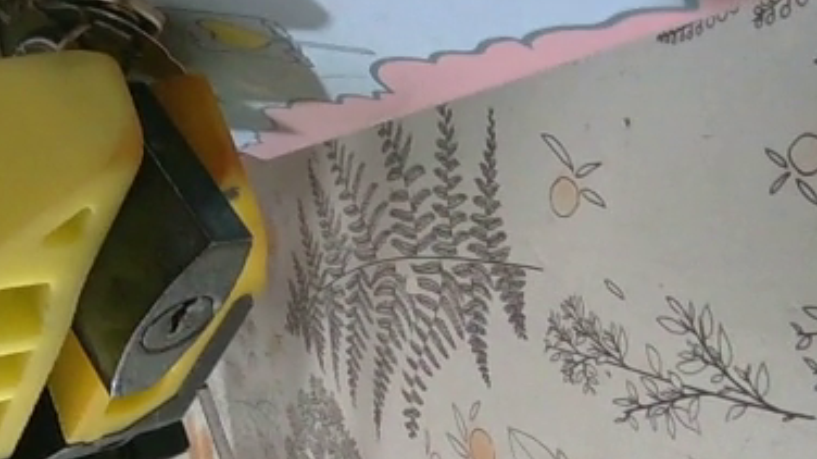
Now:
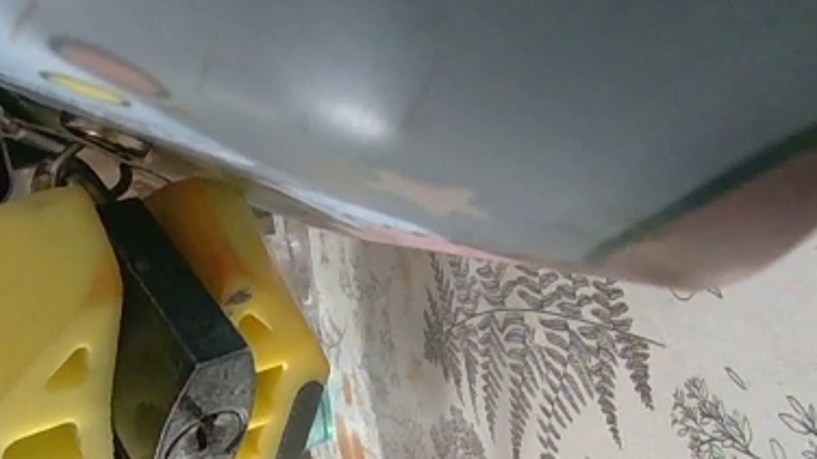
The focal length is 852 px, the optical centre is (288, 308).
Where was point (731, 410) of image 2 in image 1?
[607, 323]
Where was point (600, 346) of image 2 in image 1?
[474, 282]
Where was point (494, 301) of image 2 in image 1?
[364, 255]
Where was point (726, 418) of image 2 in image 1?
[602, 333]
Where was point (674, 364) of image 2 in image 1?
[551, 286]
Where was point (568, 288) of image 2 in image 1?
[444, 227]
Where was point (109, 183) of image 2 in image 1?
moved
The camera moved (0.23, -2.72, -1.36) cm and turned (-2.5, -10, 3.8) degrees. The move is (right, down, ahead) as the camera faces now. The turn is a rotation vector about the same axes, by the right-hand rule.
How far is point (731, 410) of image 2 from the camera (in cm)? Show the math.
In image 1: (607, 323)
Lens distortion: small
With the camera's turn undone = (607, 323) rotated by (2.5, 10, -3.8) degrees = (790, 257)
Parallax in y = 257 − 410 = -153 px
Pixels from centre = 257 − 308 = -51 px
Depth = (focal length × move down − pixels from centre × move ahead) / parallax = (852 × (-2.72) − (-51) × (-1.36)) / (-153) = (-2317.44 − 69.36) / (-153) = -2386.8 / (-153) = 15.6 cm
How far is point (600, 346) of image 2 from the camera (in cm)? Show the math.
In image 1: (474, 282)
Lens distortion: small
With the camera's turn undone = (474, 282) rotated by (2.5, 10, -3.8) degrees = (635, 224)
Parallax in y = 224 − 346 = -122 px
Pixels from centre = 224 − 308 = -84 px
Depth = (focal length × move down − pixels from centre × move ahead) / parallax = (852 × (-2.72) − (-84) × (-1.36)) / (-122) = (-2317.44 − 114.24) / (-122) = -2431.68 / (-122) = 19.9 cm
